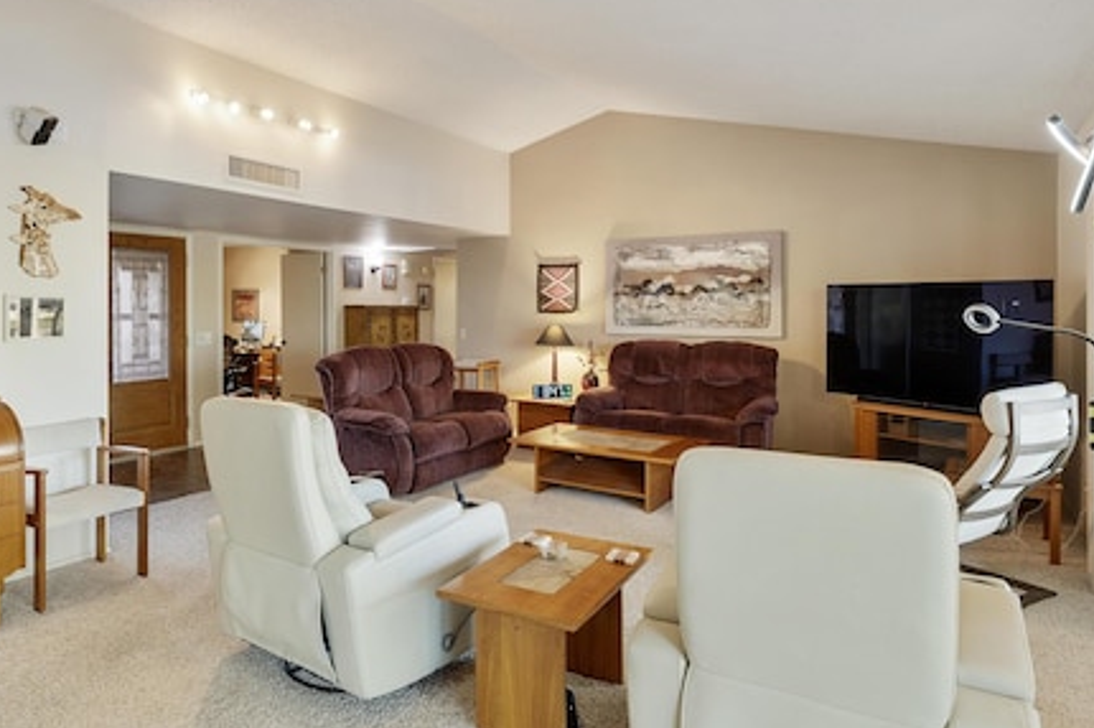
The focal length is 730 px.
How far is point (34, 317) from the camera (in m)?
3.603
